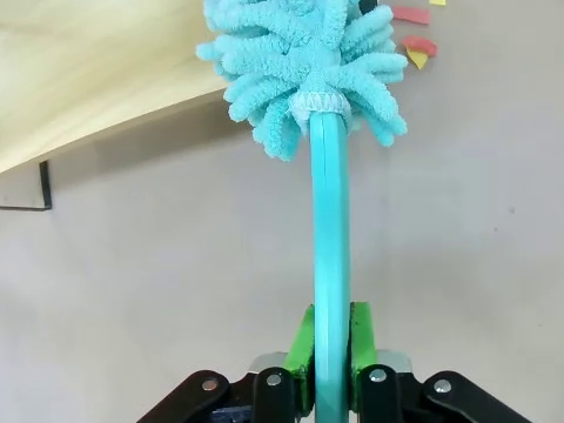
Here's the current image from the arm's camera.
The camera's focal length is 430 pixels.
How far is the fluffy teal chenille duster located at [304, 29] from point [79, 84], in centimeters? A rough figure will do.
Approx. 23 centimeters
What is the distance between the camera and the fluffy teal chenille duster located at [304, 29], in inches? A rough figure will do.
Approx. 5 inches
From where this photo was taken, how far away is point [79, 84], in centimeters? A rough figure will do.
Approx. 29 centimeters
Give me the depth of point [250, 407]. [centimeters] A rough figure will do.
Approx. 10 centimeters
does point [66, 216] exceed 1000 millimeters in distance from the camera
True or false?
False
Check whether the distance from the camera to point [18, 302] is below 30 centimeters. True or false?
False
